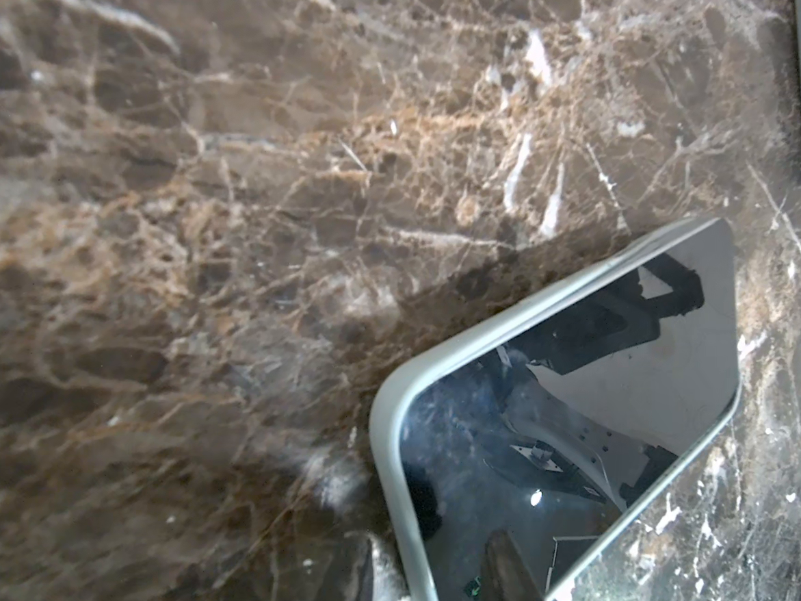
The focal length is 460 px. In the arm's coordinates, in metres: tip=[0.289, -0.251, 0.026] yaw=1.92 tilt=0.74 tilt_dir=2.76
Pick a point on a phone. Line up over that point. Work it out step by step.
Phone: at (543, 423)
Going straight down, the gripper lands at: (412, 555)
Error right in the picture ≈ 0.038 m
Error up in the picture ≈ 0.022 m
Picture right, in the arm's axes = (cos(yaw), sin(yaw)) = (cos(1.92), sin(1.92)) = (-0.342, 0.940)
Picture up, in the arm's axes = (-sin(yaw), cos(yaw)) = (-0.940, -0.342)
Move = error right × picture right + error up × picture up = 0.038 × (-0.342, 0.940) + 0.022 × (-0.940, -0.342) = (-0.034, 0.028) m
Goal = tip + move = (0.289, -0.251) + (-0.034, 0.028) = (0.255, -0.223) m
Distance to move = √((-0.034)² + 0.028²) = 0.044 m
Lined up before moving (within 0.02 m)? 0.044 ≥ 0.02, so no
